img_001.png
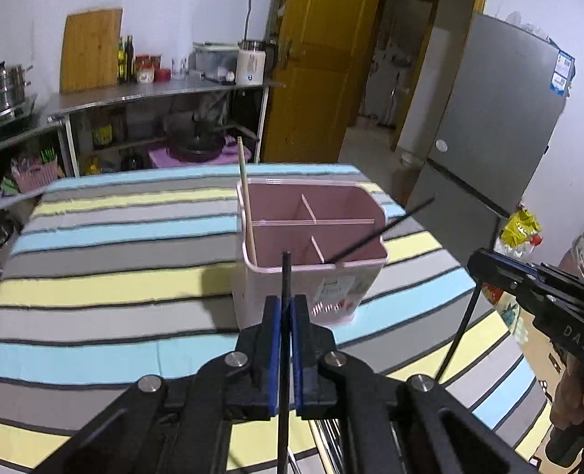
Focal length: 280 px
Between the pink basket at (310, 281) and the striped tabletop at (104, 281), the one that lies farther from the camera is the striped tabletop.
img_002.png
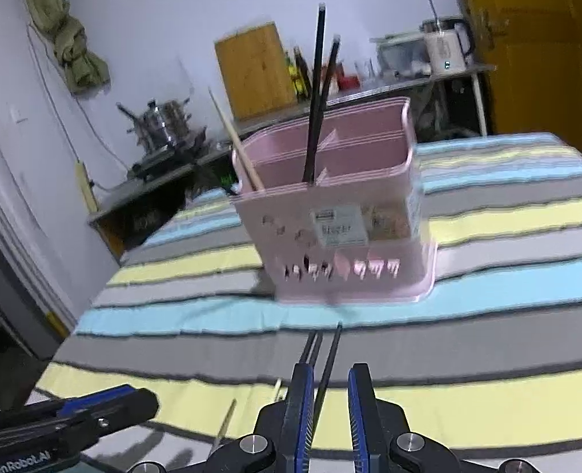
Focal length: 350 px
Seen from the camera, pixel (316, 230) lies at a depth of 10.4 in.
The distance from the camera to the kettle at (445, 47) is 45.1 in.
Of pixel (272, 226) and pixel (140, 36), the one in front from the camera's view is pixel (272, 226).
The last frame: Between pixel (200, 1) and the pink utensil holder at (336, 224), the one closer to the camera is the pink utensil holder at (336, 224).
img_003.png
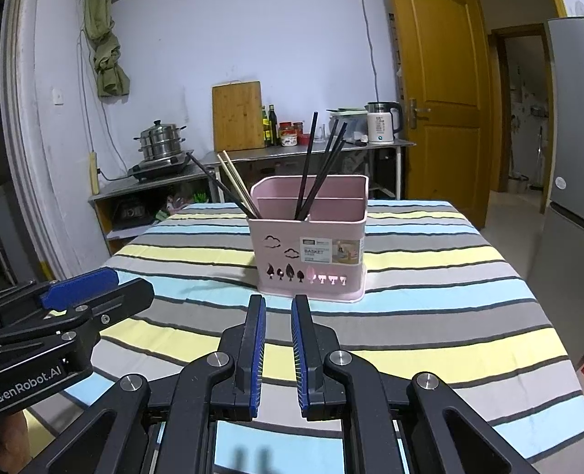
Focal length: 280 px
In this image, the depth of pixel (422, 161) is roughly 62.7 in.
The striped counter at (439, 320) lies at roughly 11.3 in from the camera.
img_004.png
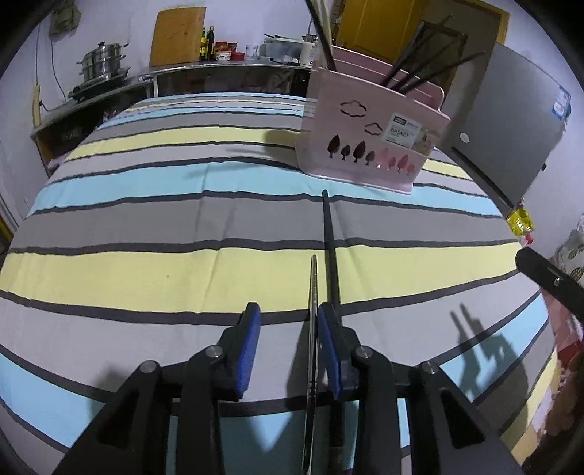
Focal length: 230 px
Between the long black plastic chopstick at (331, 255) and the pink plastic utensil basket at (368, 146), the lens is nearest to the long black plastic chopstick.
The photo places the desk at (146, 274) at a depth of 4.9 in.
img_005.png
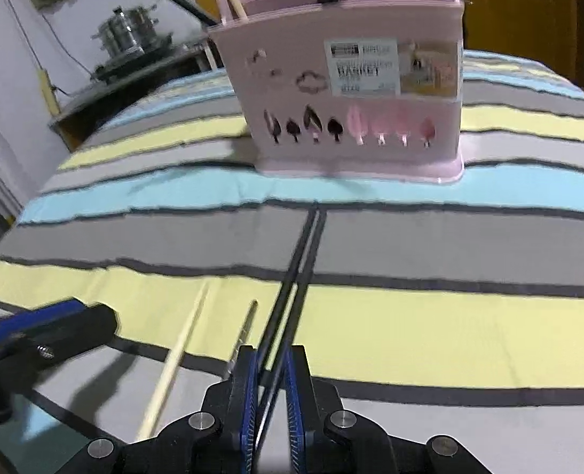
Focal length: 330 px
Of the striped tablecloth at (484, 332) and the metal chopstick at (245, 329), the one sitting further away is the metal chopstick.
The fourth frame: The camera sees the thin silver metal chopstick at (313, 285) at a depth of 5.5 in.
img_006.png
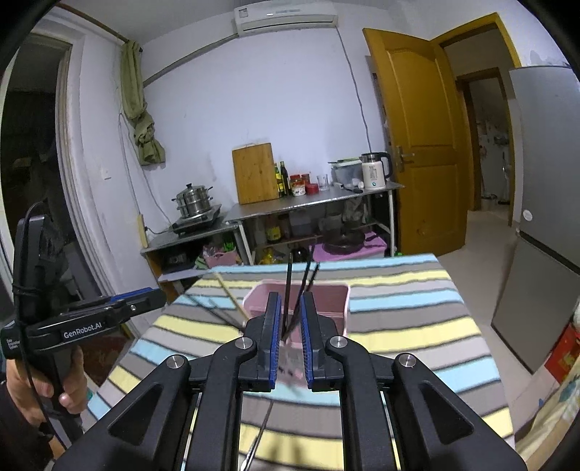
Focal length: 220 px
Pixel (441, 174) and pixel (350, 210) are 33.0 in apart.
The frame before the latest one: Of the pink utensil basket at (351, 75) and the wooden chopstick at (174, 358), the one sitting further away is the pink utensil basket.
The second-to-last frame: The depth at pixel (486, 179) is 7.0 in.
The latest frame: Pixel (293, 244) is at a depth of 70.3 in.
